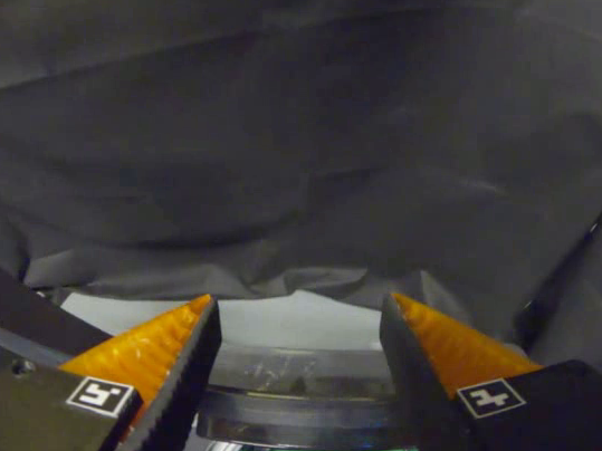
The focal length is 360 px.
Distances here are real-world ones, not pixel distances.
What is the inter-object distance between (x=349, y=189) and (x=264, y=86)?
209 millimetres

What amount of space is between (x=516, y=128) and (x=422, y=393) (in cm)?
40.6

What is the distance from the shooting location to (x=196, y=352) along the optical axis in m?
0.12

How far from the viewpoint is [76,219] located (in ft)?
1.90

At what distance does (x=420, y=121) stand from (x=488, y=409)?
0.38m

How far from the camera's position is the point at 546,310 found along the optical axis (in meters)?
0.58

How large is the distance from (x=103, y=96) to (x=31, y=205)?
0.38 m

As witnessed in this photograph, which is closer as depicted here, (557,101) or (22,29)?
(22,29)

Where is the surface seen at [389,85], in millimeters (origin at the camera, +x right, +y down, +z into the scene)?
(94, -166, 343)

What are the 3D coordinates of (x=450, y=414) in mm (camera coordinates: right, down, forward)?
(37, 59, 75)

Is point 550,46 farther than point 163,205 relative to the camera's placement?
No

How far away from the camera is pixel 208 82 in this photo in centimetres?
33.8

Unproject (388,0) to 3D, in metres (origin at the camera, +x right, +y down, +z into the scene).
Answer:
(0.080, -0.230, 0.258)

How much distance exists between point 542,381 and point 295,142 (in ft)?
1.28

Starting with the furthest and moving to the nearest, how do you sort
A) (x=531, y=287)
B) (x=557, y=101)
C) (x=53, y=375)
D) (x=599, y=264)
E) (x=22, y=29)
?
1. (x=531, y=287)
2. (x=599, y=264)
3. (x=557, y=101)
4. (x=22, y=29)
5. (x=53, y=375)

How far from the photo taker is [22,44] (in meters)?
0.26

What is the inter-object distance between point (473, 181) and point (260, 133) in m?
0.30

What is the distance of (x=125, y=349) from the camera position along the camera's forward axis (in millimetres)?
106

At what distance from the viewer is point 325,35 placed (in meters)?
0.29

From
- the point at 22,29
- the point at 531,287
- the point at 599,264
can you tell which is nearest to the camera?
the point at 22,29

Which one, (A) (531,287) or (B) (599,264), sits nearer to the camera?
(B) (599,264)

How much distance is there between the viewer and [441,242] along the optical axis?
0.57m

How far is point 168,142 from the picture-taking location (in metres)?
0.42
